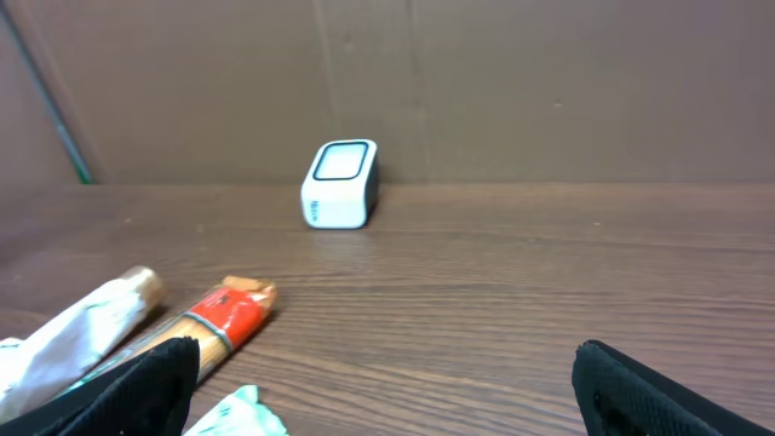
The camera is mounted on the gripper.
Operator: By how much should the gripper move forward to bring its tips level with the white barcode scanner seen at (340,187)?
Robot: 41.8 cm
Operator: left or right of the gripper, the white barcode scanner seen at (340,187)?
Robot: Left
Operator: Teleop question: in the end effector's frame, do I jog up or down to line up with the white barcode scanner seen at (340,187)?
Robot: Down
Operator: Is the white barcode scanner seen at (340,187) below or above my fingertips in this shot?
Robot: Above
